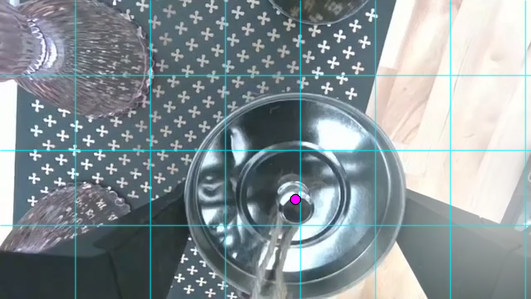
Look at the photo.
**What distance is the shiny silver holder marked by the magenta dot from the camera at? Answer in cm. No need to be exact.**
about 9 centimetres

